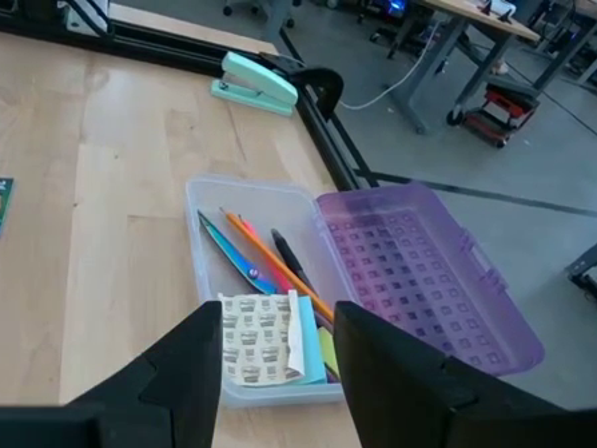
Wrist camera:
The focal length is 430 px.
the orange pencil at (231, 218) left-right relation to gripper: left
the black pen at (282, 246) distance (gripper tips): 0.297 m
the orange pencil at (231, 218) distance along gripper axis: 0.295 m
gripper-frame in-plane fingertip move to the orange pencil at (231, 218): left: 0.015 m, down: 0.067 m
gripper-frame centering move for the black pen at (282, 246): right: 0.032 m, down: 0.090 m
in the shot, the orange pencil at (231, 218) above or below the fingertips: above
